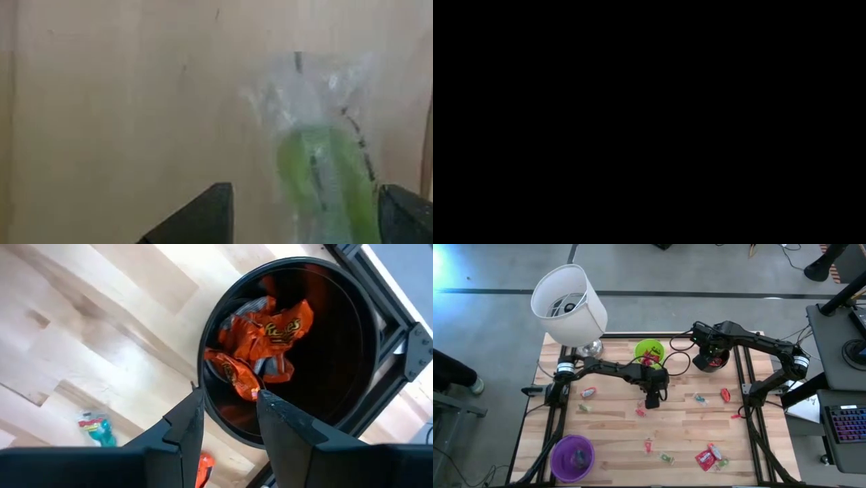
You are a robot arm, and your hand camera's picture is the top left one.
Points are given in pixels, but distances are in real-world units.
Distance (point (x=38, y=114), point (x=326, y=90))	8 cm
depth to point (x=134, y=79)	13 cm
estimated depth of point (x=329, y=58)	12 cm
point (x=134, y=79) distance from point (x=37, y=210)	5 cm
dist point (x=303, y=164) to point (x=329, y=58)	3 cm
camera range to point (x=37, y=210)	13 cm
